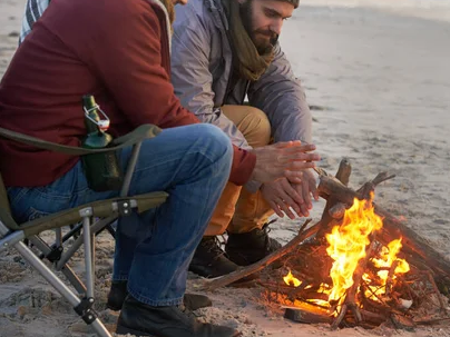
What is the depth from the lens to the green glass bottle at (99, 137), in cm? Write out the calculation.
Edges: (85, 95), (107, 191)
Real span parallel to the image plane ≈ 33.6 cm
Span in the image = √((107 - 85)² + (191 - 95)²) = 98 px
Focal length ≈ 830 px
Depth = focal length × real span / span in the image = 830 × 33.6 / 98 = 284.6 cm
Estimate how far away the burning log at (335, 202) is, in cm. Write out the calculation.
Edges: (340, 161), (324, 236)
Real span parallel to the image plane ≈ 35.3 cm
Span in the image = √((340 - 324)² + (236 - 161)²) = 77 px
Depth = focal length × real span / span in the image = 830 × 35.3 / 77 = 380.5 cm
